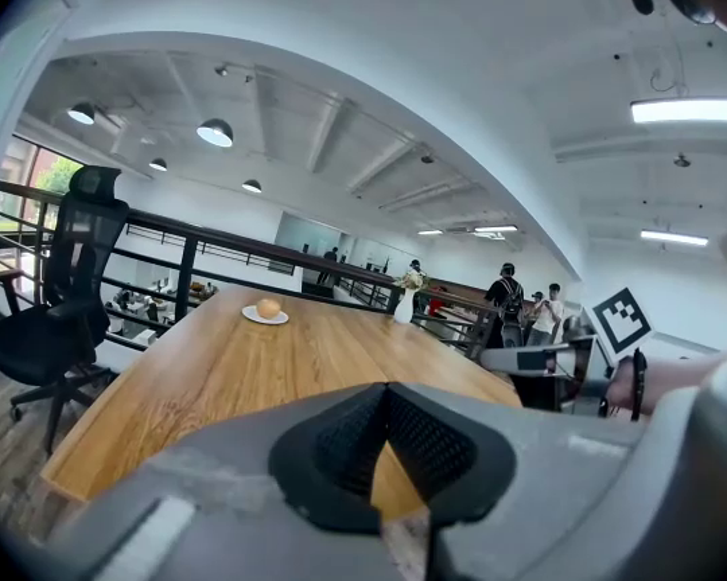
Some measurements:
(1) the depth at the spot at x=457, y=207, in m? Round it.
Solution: 4.85 metres
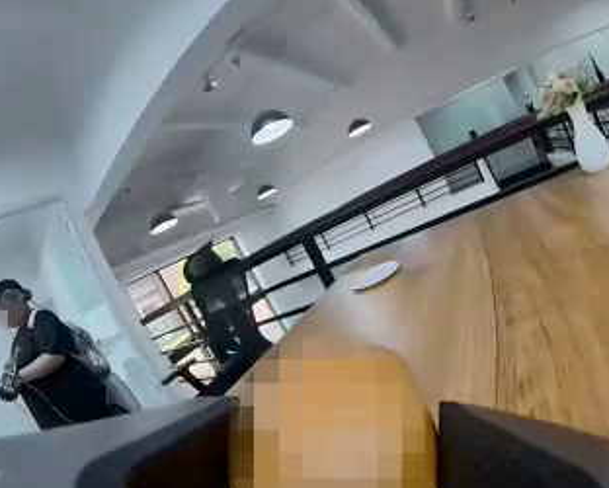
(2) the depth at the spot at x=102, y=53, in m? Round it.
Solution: 1.95 metres
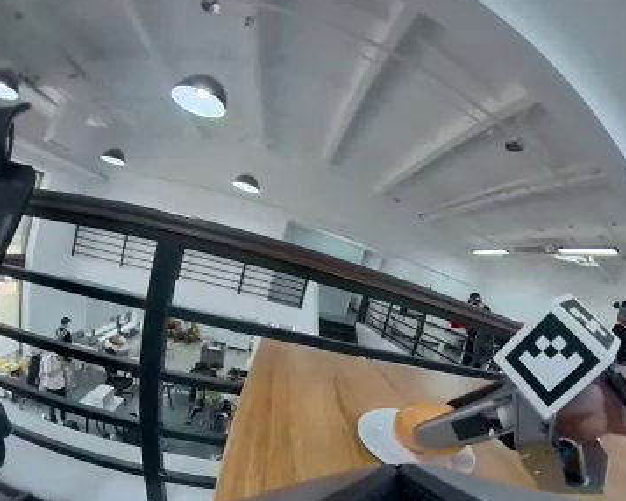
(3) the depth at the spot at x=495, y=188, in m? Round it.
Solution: 4.02 metres
